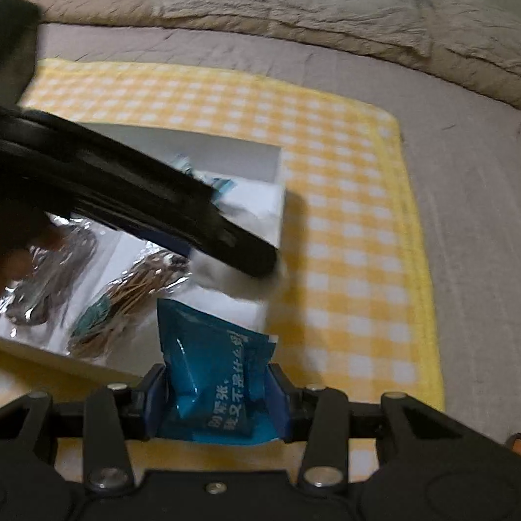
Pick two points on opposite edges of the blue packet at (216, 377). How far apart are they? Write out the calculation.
Actual size ≈ 4.9 cm
Endpoints: (216, 318), (217, 443)
Apparent size = √((217 − 216)² + (443 − 318)²) = 125 px
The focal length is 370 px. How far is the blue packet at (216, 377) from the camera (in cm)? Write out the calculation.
Depth = focal length × actual size / apparent size = 370 × 4.9 / 125 = 14.5 cm
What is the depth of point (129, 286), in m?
0.29
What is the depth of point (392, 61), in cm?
72.4
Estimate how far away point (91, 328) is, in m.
0.27
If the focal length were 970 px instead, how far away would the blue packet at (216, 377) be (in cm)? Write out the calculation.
Depth = focal length × actual size / apparent size = 970 × 4.9 / 125 = 38.0 cm
